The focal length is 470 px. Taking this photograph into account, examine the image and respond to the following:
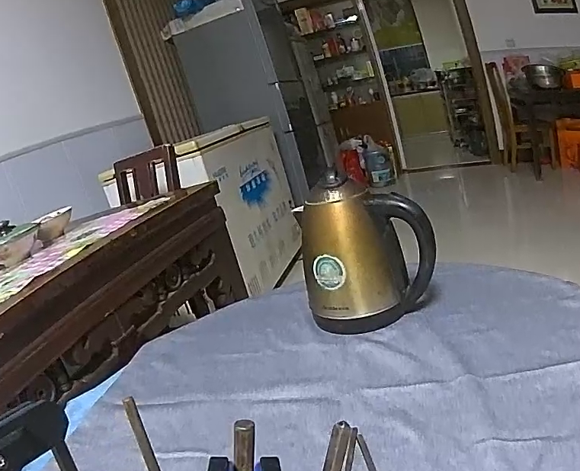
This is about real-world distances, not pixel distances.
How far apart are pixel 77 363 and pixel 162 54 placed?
2786 millimetres

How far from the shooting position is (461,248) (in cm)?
250.5

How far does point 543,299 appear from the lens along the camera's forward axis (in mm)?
643

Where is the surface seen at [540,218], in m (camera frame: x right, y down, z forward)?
(1.598, -0.191, 2.707)

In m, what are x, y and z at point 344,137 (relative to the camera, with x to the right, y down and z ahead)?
(0.561, -1.021, 4.753)

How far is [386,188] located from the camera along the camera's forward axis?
4241mm

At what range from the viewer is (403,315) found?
0.69 m

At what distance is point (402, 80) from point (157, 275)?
4463mm

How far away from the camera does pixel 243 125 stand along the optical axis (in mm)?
2454

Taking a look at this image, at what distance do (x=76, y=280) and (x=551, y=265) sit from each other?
2.11 meters

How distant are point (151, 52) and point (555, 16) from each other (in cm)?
374.0

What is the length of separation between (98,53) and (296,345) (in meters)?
2.35

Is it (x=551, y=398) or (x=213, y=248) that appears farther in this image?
(x=213, y=248)

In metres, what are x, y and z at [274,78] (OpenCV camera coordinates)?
(-0.078, -1.048, 2.995)

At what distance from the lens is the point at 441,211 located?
126.39 inches

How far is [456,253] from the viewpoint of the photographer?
2450mm

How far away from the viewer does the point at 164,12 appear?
3127 mm

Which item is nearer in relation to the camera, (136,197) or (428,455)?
(428,455)

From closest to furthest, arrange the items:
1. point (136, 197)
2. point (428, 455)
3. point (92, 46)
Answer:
point (428, 455) < point (136, 197) < point (92, 46)

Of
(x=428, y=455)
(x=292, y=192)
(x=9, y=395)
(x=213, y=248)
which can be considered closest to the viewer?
(x=428, y=455)

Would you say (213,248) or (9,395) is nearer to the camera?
(9,395)

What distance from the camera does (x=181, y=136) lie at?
301.9 cm

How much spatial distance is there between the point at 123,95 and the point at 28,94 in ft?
2.40
